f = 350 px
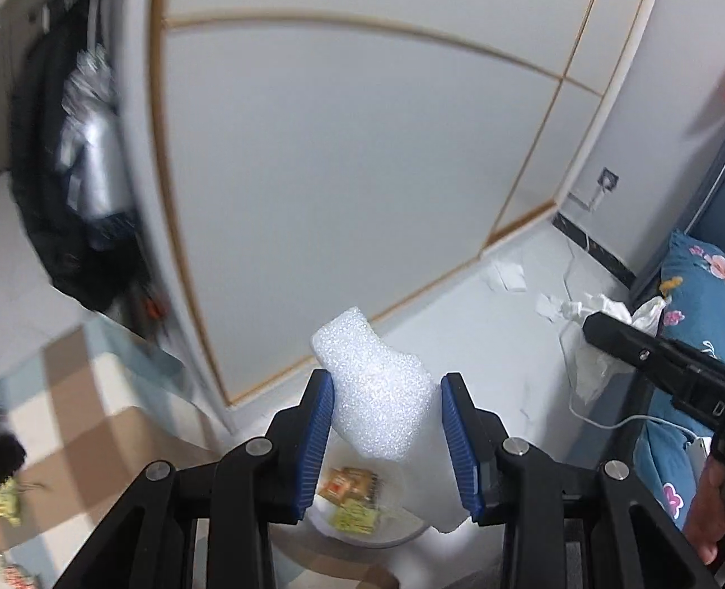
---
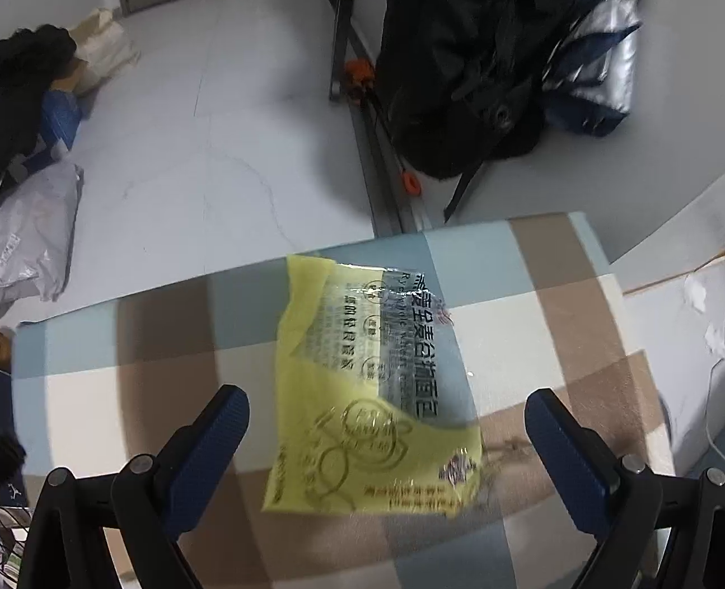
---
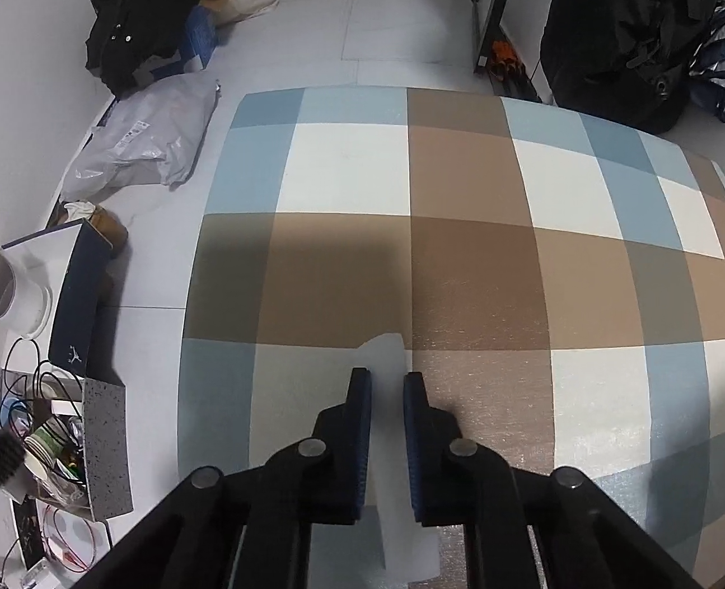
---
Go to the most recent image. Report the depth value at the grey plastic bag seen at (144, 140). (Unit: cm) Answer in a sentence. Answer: From the lens, the grey plastic bag seen at (144, 140) is about 58.4 cm away.
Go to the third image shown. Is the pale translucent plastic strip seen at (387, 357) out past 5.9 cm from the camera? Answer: yes
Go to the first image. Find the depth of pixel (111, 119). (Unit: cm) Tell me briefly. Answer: Along the camera's viewing axis, pixel (111, 119) is 26.5 cm out.
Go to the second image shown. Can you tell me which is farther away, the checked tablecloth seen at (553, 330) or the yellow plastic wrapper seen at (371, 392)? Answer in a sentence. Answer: Of the two, the checked tablecloth seen at (553, 330) and the yellow plastic wrapper seen at (371, 392), the farther is the checked tablecloth.
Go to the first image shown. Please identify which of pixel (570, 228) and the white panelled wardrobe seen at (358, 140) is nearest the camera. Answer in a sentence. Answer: Between the white panelled wardrobe seen at (358, 140) and pixel (570, 228), the nearer to the camera turns out to be the white panelled wardrobe seen at (358, 140).
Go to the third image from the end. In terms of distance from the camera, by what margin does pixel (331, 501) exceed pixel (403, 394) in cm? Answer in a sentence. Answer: Subtracting the depth of pixel (403, 394) from that of pixel (331, 501) gives 44.4 cm.
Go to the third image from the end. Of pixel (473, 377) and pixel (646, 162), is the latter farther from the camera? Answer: yes
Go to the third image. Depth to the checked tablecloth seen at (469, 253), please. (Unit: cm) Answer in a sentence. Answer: The checked tablecloth seen at (469, 253) appears at a camera distance of 14.9 cm.
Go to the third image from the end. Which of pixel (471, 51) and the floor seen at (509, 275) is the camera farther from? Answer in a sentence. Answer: In terms of distance to the camera, between pixel (471, 51) and the floor seen at (509, 275) the larger belongs to the floor seen at (509, 275).
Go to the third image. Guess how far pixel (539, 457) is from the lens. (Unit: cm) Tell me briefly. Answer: Measured from the camera, pixel (539, 457) is 11.9 cm away.
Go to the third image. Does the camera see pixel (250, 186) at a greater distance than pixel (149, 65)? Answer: no
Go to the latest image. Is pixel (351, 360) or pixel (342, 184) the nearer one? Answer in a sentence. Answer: Comparing pixel (351, 360) and pixel (342, 184), the smaller distance from the camera belongs to pixel (351, 360).
